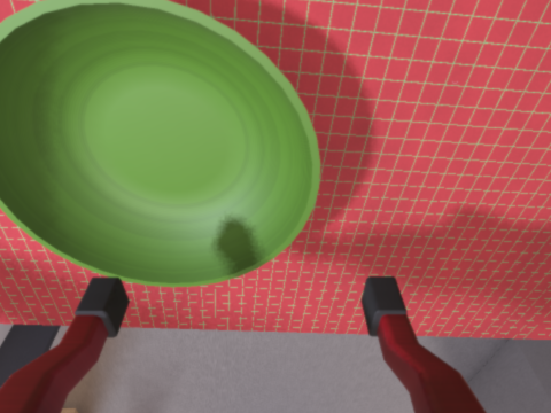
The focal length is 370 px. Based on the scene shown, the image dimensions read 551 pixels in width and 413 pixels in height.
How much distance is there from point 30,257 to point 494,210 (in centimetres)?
26.1

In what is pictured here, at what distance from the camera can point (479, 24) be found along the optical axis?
13.7 cm

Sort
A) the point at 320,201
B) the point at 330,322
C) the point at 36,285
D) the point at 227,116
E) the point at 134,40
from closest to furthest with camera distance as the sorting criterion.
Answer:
the point at 134,40, the point at 227,116, the point at 320,201, the point at 36,285, the point at 330,322

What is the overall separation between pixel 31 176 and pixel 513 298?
291 millimetres

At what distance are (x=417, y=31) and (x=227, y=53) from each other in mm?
73

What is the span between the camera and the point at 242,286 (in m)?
0.23

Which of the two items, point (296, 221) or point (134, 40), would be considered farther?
point (296, 221)

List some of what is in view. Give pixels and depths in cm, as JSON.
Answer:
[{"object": "bowl", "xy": [144, 139], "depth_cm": 16.0}]

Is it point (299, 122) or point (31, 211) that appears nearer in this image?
point (299, 122)

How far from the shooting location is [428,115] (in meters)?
0.16

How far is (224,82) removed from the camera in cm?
14.1

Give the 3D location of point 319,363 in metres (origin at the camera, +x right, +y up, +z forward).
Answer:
(0.216, -0.764, 1.798)

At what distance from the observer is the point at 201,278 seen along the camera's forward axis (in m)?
0.18

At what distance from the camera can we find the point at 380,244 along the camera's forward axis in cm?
21.3

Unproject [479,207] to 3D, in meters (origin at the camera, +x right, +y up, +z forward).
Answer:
(0.109, 0.000, 0.196)

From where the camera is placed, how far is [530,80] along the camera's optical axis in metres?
0.15

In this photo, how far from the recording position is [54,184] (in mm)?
160

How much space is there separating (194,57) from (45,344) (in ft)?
5.19
